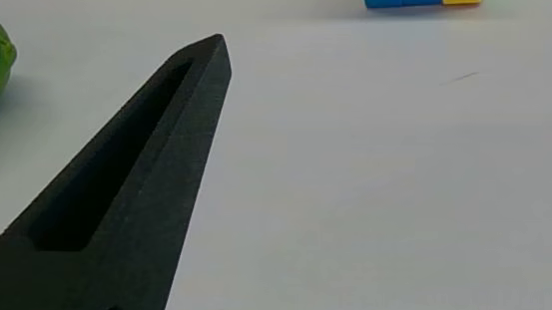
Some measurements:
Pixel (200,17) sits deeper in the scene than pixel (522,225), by 0.118 m.
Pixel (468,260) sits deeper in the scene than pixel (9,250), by 0.119 m.
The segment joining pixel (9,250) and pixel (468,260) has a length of 0.152 m.
